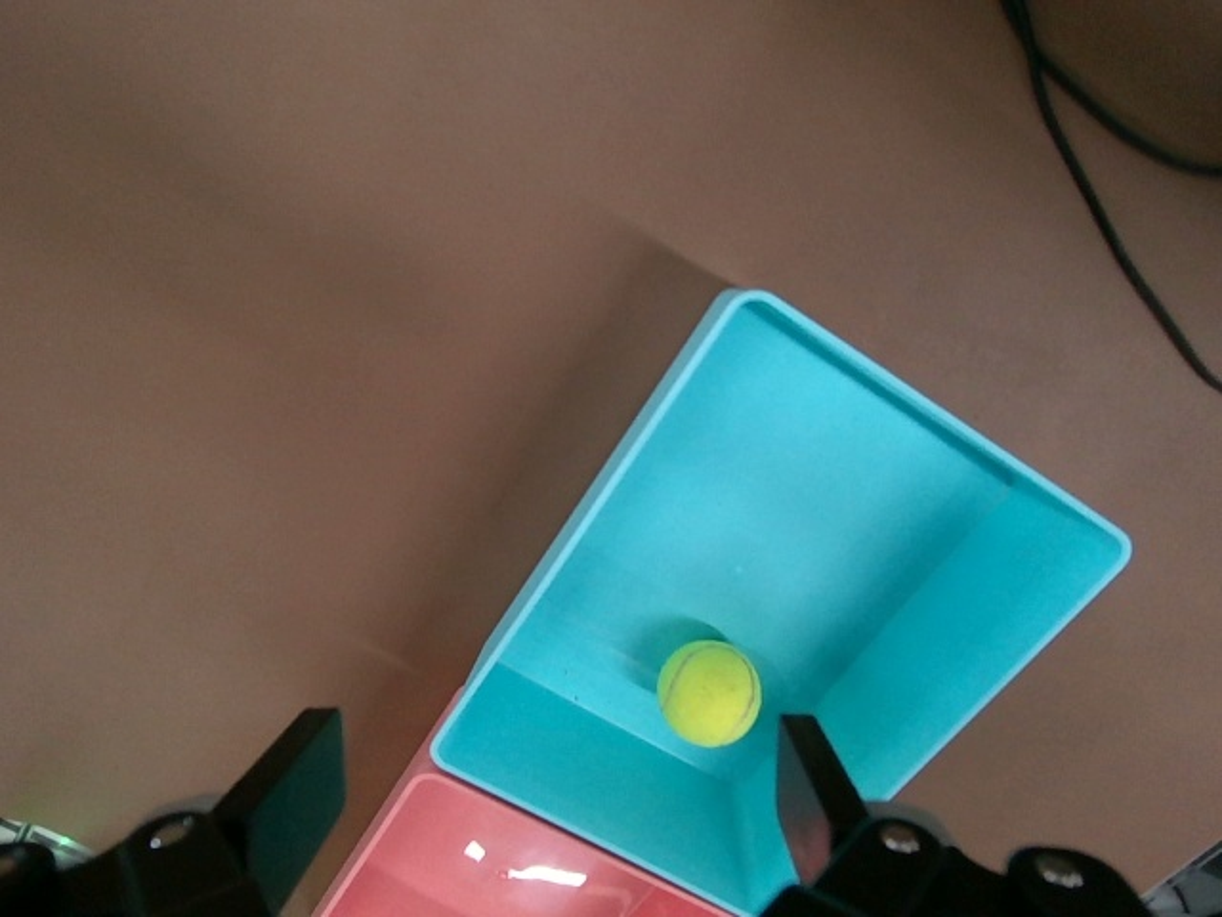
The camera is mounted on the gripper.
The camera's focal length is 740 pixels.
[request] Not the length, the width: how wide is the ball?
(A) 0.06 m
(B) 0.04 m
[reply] (A) 0.06 m
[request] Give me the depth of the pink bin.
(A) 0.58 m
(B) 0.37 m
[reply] (A) 0.58 m
